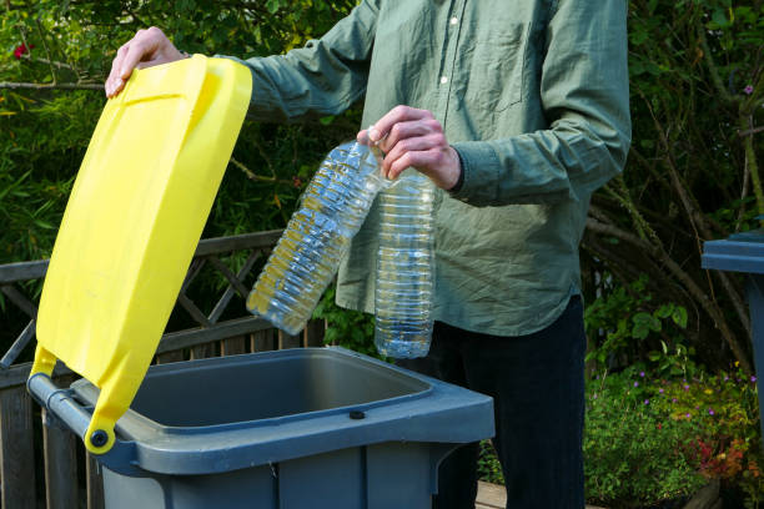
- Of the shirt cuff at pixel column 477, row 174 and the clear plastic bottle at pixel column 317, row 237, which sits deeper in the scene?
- The clear plastic bottle is further away.
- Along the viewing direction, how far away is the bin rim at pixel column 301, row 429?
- Roughly 1.51 metres from the viewpoint.
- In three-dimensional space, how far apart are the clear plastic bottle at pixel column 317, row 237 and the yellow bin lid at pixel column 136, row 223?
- roughly 0.52 metres
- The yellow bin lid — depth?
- Around 1.58 metres.
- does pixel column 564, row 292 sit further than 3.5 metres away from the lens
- no
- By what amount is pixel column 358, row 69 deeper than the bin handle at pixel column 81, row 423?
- 0.53 metres.
